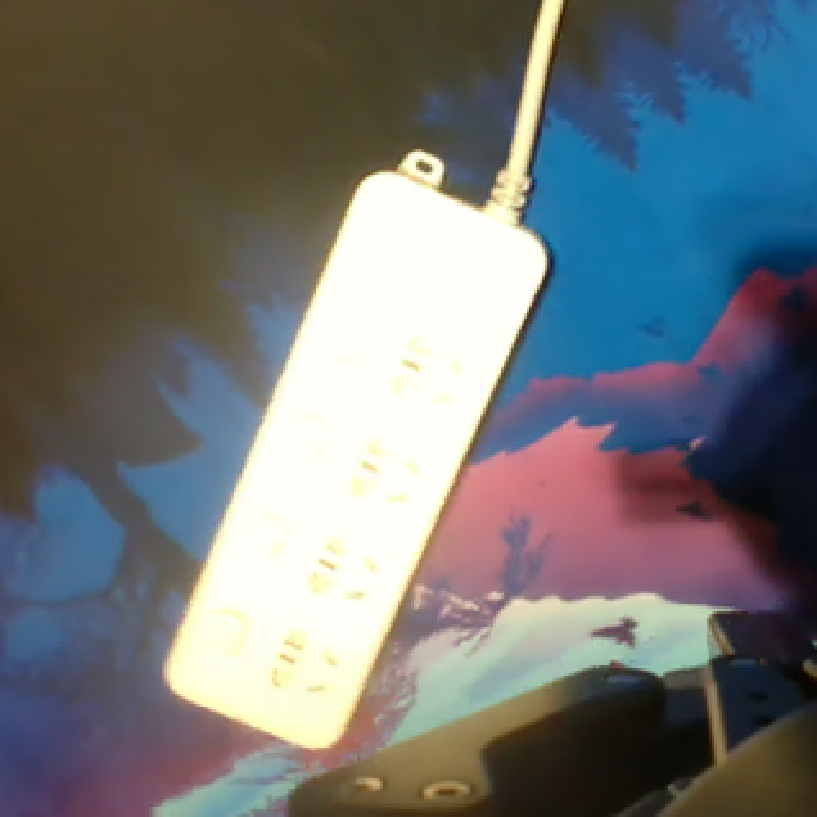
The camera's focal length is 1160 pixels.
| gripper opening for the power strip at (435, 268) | 7.4 cm. |
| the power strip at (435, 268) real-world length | 22.6 cm. |
